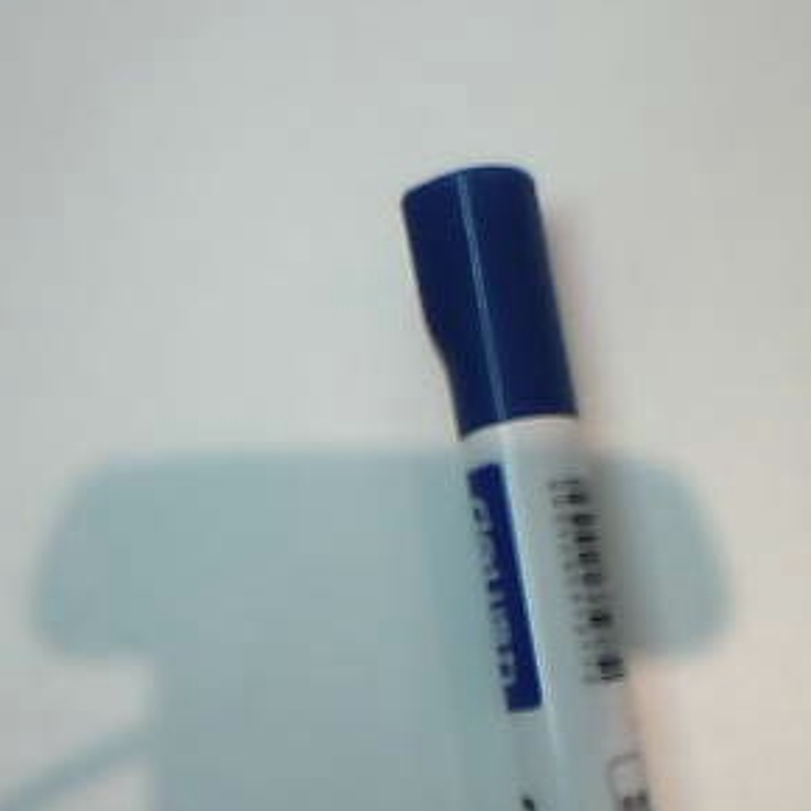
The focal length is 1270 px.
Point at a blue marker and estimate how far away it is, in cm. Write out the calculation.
Location: (474, 216)
Edge pixels: (501, 683), (622, 661)
Size in pixels = sqrt((622 - 501)^2 + (683 - 661)^2) = 123 px
Real size: about 1.4 cm
Distance = focal length * real size / size in pixels = 1270 * 1.4 / 123 = 14.5 cm
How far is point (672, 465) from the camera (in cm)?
15.9
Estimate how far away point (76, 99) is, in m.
0.169
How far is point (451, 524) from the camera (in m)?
0.160
